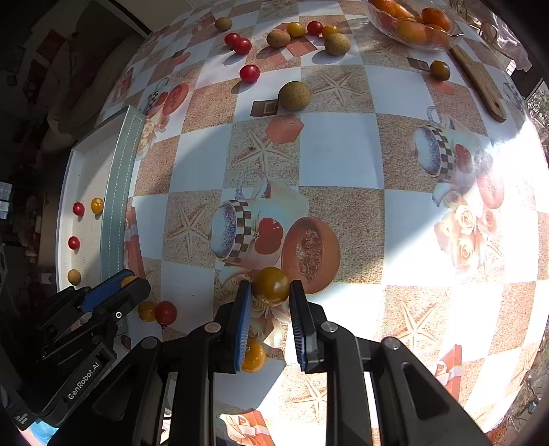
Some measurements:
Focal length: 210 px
Query: depth of the spot at (376,92) relative to the spot at (269,279), how much more
Use mm.
Result: Around 24 mm, I think.
Query: depth of the spot at (228,385) relative to the spot at (450,210), how much more
Use mm.
Result: Around 39 mm, I think.
Query: Depth to the spot at (195,184), please. Use mm.
Result: Maybe 177 mm.
